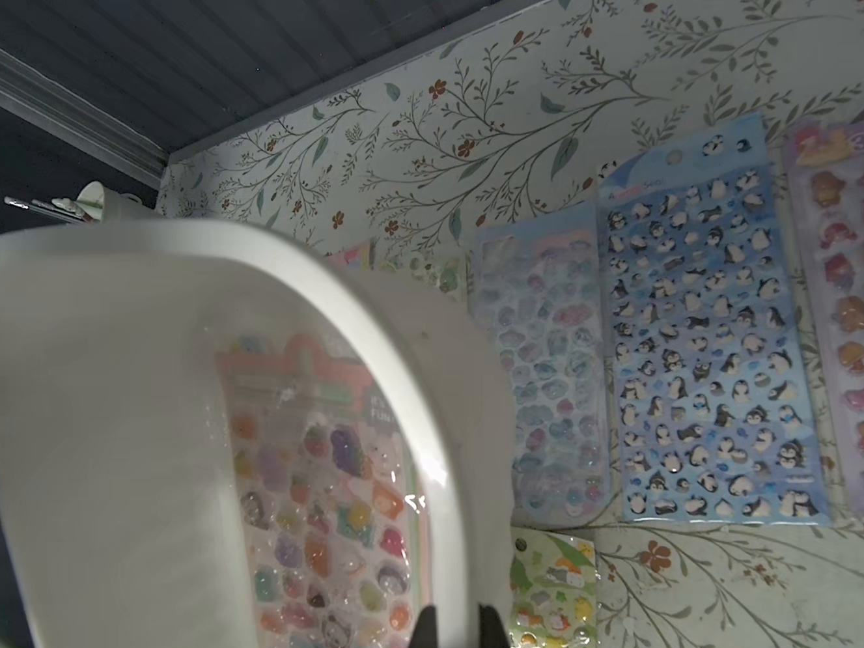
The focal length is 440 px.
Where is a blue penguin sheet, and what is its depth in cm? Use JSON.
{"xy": [712, 394], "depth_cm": 24.7}
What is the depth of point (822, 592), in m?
0.209
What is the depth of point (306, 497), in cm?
15.8
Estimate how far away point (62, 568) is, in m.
0.141
